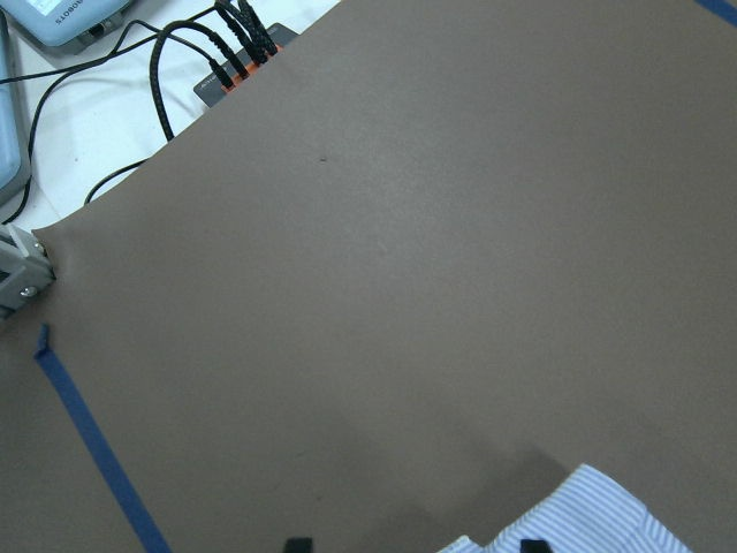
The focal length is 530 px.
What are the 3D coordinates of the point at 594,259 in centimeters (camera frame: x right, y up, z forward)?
(10.7, 0.7, 25.3)

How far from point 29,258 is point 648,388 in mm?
311

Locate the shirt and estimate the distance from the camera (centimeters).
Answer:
(587, 507), 18.9 centimeters

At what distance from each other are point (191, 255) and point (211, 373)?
0.226 feet

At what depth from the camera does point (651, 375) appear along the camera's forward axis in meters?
0.230

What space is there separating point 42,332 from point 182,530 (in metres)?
0.138

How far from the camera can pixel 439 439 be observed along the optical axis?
9.39 inches

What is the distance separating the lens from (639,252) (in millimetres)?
251

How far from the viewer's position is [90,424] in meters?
0.274

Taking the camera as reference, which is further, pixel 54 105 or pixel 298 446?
pixel 54 105

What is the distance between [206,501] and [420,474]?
0.334 ft

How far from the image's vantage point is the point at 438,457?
236mm

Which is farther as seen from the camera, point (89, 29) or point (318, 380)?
point (89, 29)

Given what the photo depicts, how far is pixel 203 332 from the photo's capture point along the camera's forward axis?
0.279 m

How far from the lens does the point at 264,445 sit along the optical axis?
0.253 m

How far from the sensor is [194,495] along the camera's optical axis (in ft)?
0.825

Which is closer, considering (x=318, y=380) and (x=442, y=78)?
(x=318, y=380)

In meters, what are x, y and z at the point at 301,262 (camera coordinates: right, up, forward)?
(-0.036, 0.007, 0.282)
